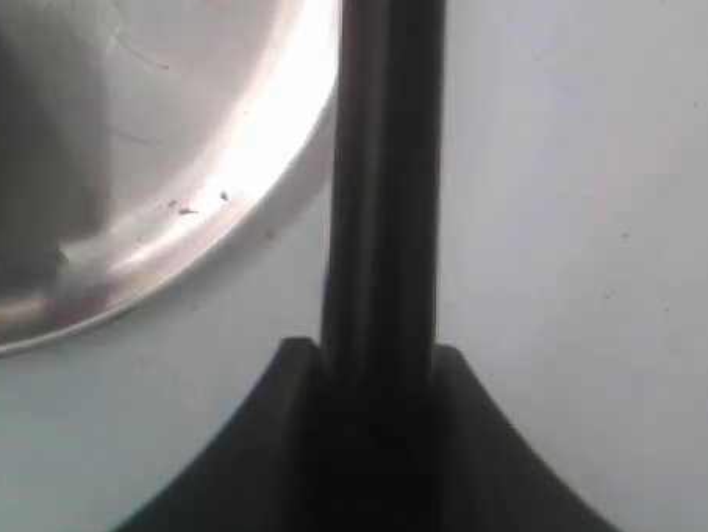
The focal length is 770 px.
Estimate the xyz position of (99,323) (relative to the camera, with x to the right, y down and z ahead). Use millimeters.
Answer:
(-74, 17, 230)

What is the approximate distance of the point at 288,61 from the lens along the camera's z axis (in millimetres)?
229

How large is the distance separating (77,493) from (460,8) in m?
0.186

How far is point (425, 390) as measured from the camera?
0.108 metres

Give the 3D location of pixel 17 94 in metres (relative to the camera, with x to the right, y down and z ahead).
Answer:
(-0.097, -0.050, 0.227)

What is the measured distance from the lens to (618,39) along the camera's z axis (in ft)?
0.790

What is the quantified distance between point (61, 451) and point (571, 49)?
0.646ft

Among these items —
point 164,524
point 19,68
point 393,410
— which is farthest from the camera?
point 19,68

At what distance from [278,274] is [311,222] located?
19 mm

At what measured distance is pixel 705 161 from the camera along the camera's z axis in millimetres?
243

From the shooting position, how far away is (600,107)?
0.789 ft

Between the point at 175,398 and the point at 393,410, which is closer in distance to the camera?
the point at 393,410

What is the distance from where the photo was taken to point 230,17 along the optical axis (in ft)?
0.753

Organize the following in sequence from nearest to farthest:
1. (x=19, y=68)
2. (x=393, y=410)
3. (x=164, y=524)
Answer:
(x=164, y=524), (x=393, y=410), (x=19, y=68)

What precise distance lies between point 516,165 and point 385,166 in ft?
0.460

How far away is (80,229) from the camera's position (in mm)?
229

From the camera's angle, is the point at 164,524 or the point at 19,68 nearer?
the point at 164,524

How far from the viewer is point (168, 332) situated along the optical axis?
233 millimetres

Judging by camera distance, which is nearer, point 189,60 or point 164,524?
point 164,524

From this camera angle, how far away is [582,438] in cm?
24.1

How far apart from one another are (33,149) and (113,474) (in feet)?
0.322

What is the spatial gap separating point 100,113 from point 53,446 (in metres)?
0.099

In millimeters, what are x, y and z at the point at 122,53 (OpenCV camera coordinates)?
(-68, -63, 229)
